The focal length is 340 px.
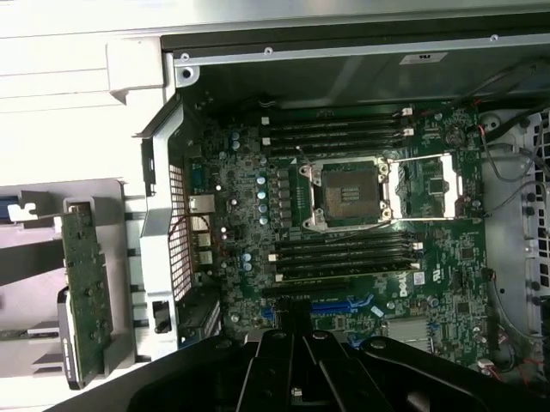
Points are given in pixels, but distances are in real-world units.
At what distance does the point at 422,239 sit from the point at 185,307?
0.812 feet

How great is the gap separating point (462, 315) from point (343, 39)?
311 mm

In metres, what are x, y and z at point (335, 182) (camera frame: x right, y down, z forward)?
(0.063, -0.029, 0.350)

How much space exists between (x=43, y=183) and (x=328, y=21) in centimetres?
33.6

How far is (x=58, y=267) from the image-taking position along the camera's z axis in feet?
1.145

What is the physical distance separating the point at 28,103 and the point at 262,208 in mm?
279

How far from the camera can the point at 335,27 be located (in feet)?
0.657

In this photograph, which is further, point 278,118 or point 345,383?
point 278,118

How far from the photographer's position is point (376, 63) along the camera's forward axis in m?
0.245

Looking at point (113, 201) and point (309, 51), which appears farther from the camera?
point (113, 201)

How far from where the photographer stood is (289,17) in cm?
19.9

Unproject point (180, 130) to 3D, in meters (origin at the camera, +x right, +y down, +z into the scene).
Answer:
(-0.068, -0.058, 0.243)

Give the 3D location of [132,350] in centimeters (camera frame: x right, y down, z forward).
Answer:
(-15.5, 15.4, 36.8)

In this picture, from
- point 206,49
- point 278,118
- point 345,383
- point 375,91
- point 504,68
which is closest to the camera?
point 345,383

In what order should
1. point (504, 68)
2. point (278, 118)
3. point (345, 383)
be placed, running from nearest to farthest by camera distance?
point (345, 383) → point (504, 68) → point (278, 118)

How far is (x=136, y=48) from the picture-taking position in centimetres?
19.8

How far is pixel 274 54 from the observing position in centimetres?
20.1

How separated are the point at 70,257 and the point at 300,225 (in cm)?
21.3

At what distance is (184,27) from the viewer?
0.199 meters

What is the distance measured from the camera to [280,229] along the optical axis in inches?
13.83

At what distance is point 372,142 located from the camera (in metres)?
0.349

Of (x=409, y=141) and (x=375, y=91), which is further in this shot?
(x=409, y=141)

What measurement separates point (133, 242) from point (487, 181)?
38.7 centimetres
